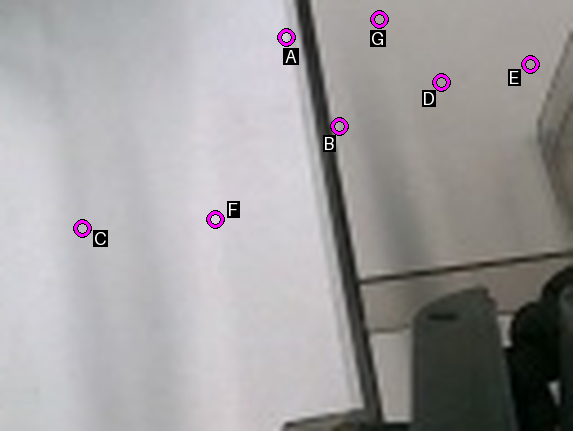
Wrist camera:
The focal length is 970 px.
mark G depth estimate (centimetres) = 27.5
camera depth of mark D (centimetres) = 26.3
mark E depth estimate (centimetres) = 26.7
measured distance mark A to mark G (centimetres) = 2.7
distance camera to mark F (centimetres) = 24.1
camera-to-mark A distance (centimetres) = 27.1
